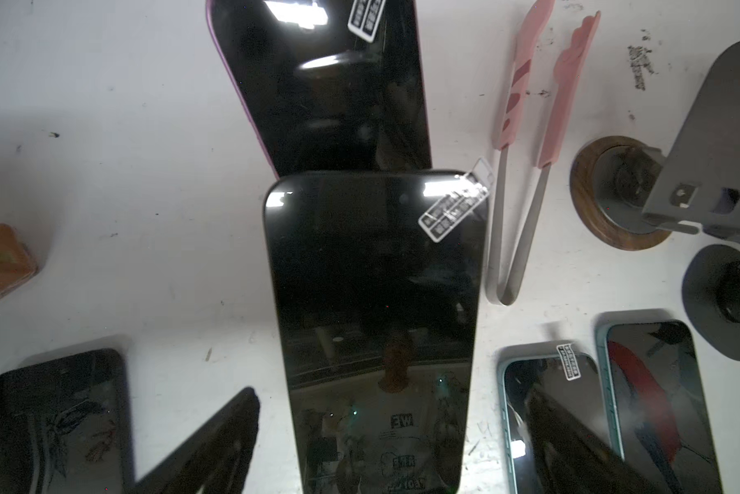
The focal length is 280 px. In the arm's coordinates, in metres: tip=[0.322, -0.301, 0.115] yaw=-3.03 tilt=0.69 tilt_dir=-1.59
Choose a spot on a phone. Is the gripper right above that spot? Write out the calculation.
Phone: at (64, 443)
Going straight down, the gripper lands at: (384, 391)
Offset right in the image ~ -0.181 m
Offset up in the image ~ -0.043 m
Image right, in the arm's axes = (cos(yaw), sin(yaw)) = (cos(-3.03), sin(-3.03)) = (-0.994, -0.111)
Image up, in the arm's axes = (-sin(yaw), cos(yaw)) = (0.111, -0.994)
Move = offset right * image right + offset up * image up = -0.181 * (-0.994, -0.111) + (-0.043) * (0.111, -0.994) = (0.175, 0.063) m
New position = tip + move = (0.322, -0.301) + (0.175, 0.063) = (0.497, -0.238) m
Distance to move = sqrt(0.175**2 + 0.063**2) = 0.186 m
Lined up (within 0.02 m)? 0.186 >= 0.02, so no
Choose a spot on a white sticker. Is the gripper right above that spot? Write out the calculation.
White sticker: at (565, 348)
Going straight down, the gripper lands at: (384, 391)
Offset right in the image ~ 0.138 m
Offset up in the image ~ 0.002 m
Image right, in the arm's axes = (cos(yaw), sin(yaw)) = (cos(-3.03), sin(-3.03)) = (-0.994, -0.111)
Image up, in the arm's axes = (-sin(yaw), cos(yaw)) = (0.111, -0.994)
Move = offset right * image right + offset up * image up = 0.138 * (-0.994, -0.111) + 0.002 * (0.111, -0.994) = (-0.137, -0.017) m
New position = tip + move = (0.322, -0.301) + (-0.137, -0.017) = (0.185, -0.318) m
Distance to move = sqrt((-0.137)**2 + (-0.017)**2) = 0.138 m
Lined up (within 0.02 m)? 0.138 >= 0.02, so no
